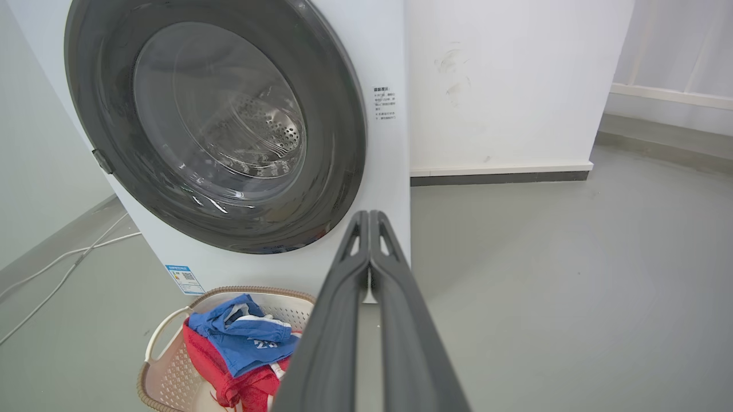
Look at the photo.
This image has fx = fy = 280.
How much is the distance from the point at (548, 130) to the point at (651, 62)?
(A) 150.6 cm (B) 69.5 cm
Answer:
B
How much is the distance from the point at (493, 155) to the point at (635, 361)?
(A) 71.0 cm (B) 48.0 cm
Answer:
A
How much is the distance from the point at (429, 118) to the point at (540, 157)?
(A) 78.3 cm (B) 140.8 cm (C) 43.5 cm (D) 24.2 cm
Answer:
C
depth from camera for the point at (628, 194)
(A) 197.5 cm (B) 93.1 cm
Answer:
B
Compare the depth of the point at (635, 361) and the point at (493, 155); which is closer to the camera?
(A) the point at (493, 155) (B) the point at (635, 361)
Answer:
B
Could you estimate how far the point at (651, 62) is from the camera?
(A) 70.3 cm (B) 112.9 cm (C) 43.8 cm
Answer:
B
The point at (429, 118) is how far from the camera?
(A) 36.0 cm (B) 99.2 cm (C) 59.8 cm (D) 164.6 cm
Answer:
B
